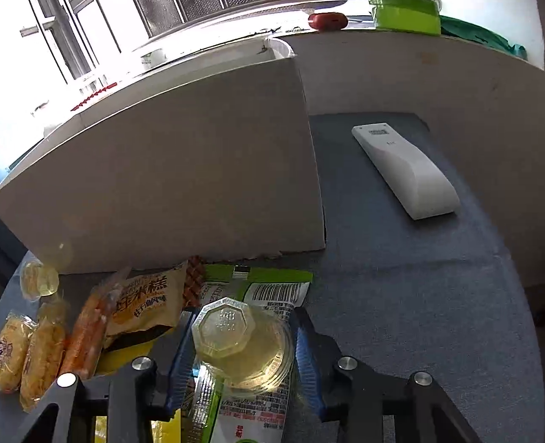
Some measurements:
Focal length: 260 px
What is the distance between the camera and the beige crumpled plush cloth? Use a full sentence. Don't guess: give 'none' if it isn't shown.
none
Let me know the depth of the surface at [174, 45]. Use a full sentence.
The distance between the lens and the surface at [174, 45] is 621 mm.
How far off is the jelly cup at [243, 342] from whoever took this picture? Use a full sentence. Don't guess: give 'none' if it isn't shown.
Looking through the camera, the jelly cup at [243, 342] is about 95 mm away.
Does the photo show a green packet? (Y/N)
Y
At which pixel can you see the box, and how far away, in mm? Don't guess: give 'none' if it isn't shown.
[171, 180], 125 mm
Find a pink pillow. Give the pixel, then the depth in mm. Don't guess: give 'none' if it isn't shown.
none
Q: distance between the surface at [131, 251] and the surface at [118, 64]? Reply in plain English.
Straight-line distance, the surface at [131, 251] to the surface at [118, 64]: 841 mm.
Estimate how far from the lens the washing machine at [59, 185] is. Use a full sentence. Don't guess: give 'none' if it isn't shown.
none
